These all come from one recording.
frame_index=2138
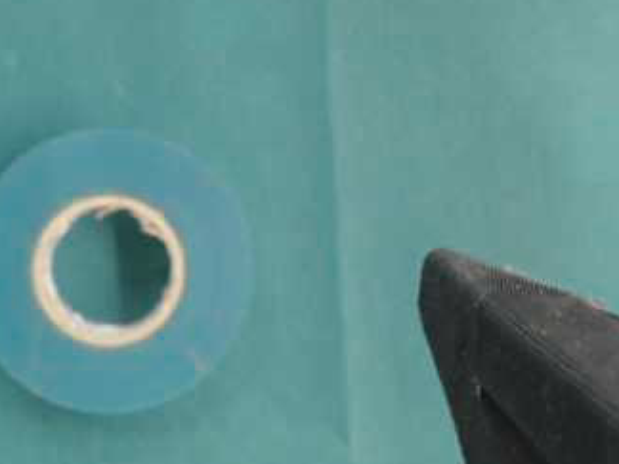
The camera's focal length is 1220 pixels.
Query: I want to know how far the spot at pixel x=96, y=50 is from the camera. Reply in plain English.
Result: It's 31.9 cm away.
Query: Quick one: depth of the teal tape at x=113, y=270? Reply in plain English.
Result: Close to 32.1 cm.
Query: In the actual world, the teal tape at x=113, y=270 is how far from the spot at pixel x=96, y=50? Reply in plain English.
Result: Roughly 5.9 cm.
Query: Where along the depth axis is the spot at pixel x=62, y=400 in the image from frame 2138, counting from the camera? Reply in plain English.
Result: Somewhere near 30.3 cm.
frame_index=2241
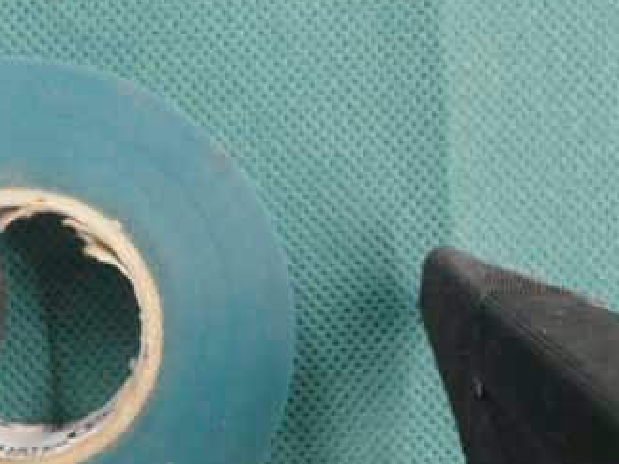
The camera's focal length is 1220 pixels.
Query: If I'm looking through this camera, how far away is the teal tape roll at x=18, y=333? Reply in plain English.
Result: Close to 16.0 cm.
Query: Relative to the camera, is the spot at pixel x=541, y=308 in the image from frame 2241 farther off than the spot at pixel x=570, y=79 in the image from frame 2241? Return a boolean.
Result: false
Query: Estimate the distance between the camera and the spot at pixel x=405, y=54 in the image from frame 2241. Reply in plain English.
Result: 16.5 cm or so.
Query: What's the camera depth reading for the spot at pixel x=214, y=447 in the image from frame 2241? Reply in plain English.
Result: Estimated at 15.0 cm.
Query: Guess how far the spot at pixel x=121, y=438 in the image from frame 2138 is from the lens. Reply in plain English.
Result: 32.2 cm from the camera.
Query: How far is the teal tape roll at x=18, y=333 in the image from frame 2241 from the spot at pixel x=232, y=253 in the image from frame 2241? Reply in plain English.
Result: Estimated: 3.3 cm.
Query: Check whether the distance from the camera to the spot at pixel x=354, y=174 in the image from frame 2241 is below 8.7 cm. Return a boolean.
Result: false
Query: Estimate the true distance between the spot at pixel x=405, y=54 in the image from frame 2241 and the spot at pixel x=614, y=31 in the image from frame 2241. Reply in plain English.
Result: About 2.8 cm.
